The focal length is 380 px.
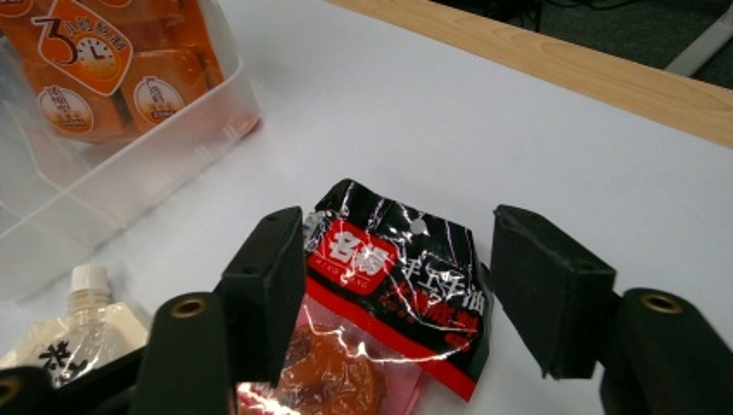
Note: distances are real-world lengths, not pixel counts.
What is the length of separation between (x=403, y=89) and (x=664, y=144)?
17.1cm

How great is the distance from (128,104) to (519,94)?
0.279m

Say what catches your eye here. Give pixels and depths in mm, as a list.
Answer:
- pouch [78,329]: 209 mm
- bin [130,189]: 247 mm

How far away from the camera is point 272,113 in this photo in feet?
1.006

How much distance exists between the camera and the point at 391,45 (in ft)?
1.075

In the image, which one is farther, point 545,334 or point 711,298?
point 711,298

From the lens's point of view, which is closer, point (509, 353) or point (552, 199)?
point (509, 353)

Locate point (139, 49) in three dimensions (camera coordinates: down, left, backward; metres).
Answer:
(-0.106, 0.151, -0.248)

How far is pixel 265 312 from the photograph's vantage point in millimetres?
70

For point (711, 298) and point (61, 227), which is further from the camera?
point (61, 227)

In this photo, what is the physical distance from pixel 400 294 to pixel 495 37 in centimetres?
26.3

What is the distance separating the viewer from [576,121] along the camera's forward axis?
0.237 meters

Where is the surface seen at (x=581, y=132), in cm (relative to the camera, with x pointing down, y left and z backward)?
(-4.8, -13.4, -23.1)

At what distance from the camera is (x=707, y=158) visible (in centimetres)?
20.4

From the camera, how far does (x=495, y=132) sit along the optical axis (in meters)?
0.246

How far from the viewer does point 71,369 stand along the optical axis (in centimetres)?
20.0

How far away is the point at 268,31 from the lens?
391mm

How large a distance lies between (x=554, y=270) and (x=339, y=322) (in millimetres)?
117
